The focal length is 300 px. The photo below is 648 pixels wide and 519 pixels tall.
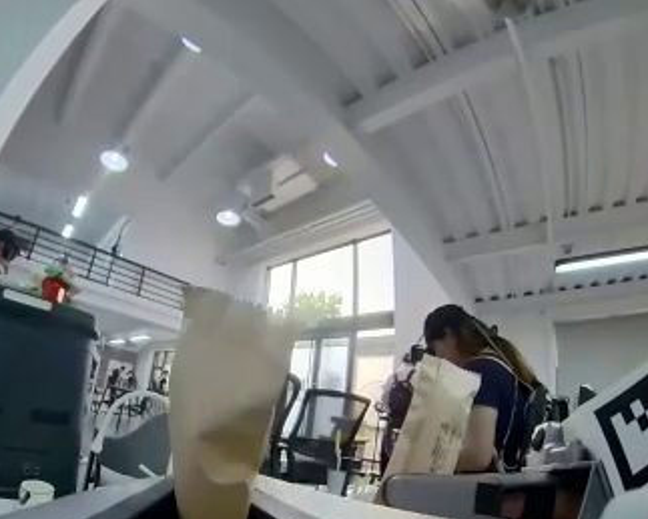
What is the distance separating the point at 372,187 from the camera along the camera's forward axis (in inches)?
89.85

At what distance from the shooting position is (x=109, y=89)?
14.103 feet

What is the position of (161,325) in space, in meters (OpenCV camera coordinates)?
(-3.478, 1.399, 5.834)

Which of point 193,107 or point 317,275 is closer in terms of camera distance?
point 193,107

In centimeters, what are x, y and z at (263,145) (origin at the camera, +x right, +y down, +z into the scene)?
(-104.0, -222.0, 579.3)

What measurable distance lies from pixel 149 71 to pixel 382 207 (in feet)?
14.96

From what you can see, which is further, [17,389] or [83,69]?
[83,69]

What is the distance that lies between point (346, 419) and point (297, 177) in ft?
16.30

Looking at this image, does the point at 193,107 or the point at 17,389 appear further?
the point at 193,107

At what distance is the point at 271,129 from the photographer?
5483 millimetres

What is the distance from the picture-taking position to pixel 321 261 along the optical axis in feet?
22.26

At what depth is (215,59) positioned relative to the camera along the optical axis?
52.97 inches

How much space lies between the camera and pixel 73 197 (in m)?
4.79

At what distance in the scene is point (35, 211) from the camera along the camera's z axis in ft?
13.76

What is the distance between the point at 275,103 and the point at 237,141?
4.46m

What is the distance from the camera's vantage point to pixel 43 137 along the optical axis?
13.734 feet

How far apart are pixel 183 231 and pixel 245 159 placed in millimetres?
2303
